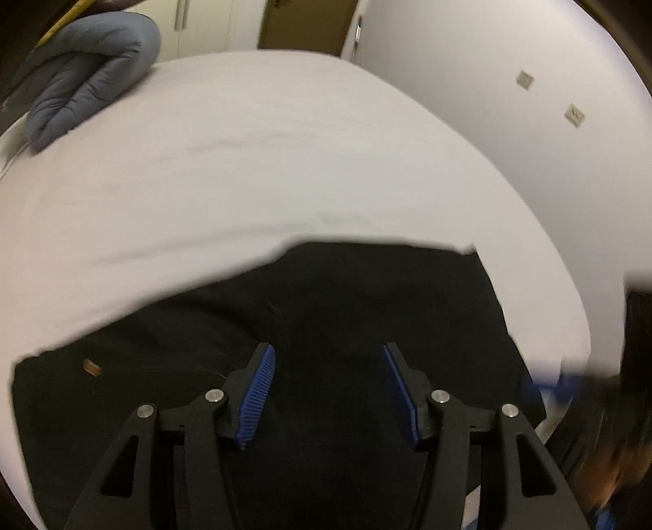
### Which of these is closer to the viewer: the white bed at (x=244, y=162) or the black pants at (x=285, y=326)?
black pants

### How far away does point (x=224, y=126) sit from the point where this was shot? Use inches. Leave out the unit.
12.4

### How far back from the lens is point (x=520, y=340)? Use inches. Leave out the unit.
8.5

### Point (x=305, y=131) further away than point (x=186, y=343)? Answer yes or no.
Yes

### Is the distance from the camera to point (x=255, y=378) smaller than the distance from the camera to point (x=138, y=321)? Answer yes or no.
Yes

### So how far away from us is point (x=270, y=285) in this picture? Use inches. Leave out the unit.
7.6

